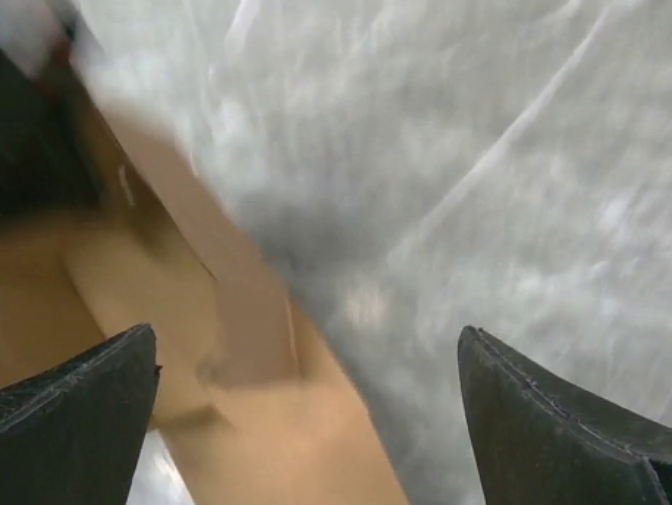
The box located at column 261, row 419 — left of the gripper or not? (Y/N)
Y
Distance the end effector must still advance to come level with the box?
about 3.5 cm
